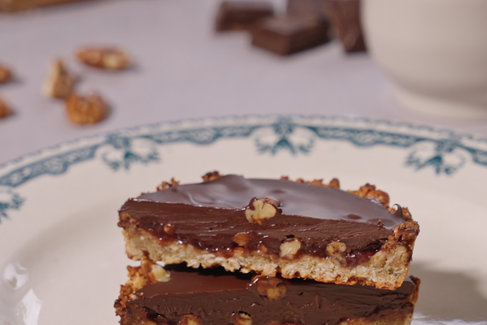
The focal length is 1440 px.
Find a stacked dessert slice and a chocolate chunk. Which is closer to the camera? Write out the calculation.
Stacked dessert slice: at (263, 264), depth ≈ 39.4 cm
Chocolate chunk: at (289, 34), depth ≈ 59.9 cm
Compare the depths: 39.4 < 59.9
Answer: stacked dessert slice
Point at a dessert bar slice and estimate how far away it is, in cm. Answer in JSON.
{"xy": [253, 309], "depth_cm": 39.5}
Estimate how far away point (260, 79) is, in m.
0.587
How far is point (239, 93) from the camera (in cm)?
57.3
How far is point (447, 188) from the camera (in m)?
0.453
